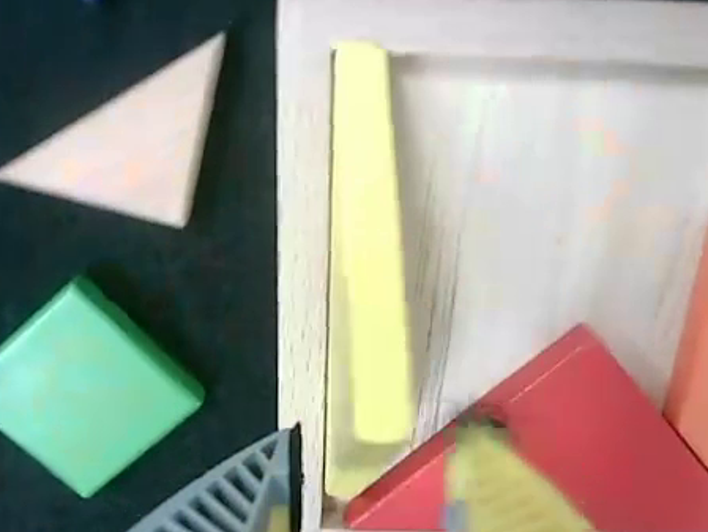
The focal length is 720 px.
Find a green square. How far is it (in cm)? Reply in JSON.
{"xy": [79, 387], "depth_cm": 14.7}
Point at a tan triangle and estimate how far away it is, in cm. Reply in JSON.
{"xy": [125, 158], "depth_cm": 13.1}
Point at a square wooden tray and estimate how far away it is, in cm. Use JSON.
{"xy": [573, 130], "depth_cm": 13.2}
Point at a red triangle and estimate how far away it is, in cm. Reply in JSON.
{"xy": [577, 415], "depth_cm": 15.0}
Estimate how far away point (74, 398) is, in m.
0.148
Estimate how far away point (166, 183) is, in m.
0.133
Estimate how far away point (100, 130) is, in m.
0.129
